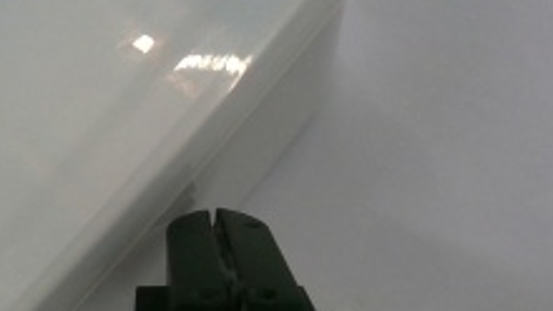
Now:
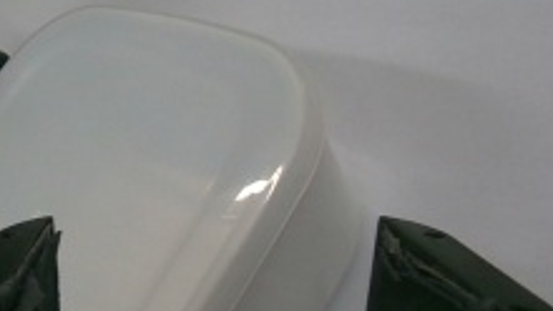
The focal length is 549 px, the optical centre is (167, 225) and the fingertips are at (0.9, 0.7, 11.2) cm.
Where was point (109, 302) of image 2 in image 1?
[37, 126]
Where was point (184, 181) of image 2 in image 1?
out of view
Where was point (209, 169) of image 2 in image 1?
out of view
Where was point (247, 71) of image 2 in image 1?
out of view
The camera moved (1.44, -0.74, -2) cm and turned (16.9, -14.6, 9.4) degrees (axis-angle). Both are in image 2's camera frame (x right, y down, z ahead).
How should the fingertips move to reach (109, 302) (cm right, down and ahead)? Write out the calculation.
Match in image 1: (37, 126)
Lens distortion: small
Corrected for the turn = (37, 126) rotated by (-16.9, 14.6, -9.4) degrees = (179, 300)
Shift in x = 179 − 109 = 70 px
Pixels from centre = 179 − 167 = 12 px
Depth = (focal length × move right − pixels from centre × move ahead) / shift = (549 × 1.44 − 12 × (-2)) / 70 = (790.56 − (-24)) / 70 = 814.56 / 70 = 11.6 cm
Right of the camera = (x − centre x) × depth / focal length = (109 − 167) × 11.6 / 549 = -1.2 cm
Down from the camera = (y − centre y) × depth / focal length = (302 − 225) × 11.6 / 549 = 1.6 cm
From the fingertips = (right, down, depth) − fingertips = (-1.2, 1.6, 11.6) − (0.9, 0.7, 11.2) = (-2.1, 0.9, 0.4) cm
Between the fingers? maybe
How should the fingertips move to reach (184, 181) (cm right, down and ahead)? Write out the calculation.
Match in image 1: out of view, so can't triangulate
Depth ≈ 11.6 cm
Right of the camera = (x − centre x) × depth / focal length = (184 − 167) × 11.6 / 549 = 0.4 cm
Down from the camera = (y − centre y) × depth / focal length = (181 − 225) × 11.6 / 549 = -0.9 cm
From the fingertips = (right, down, depth) − fingertips = (0.4, -0.9, 11.6) − (0.9, 0.7, 11.2) = (-0.5, -1.6, 0.4) cm
Between the fingers? maybe
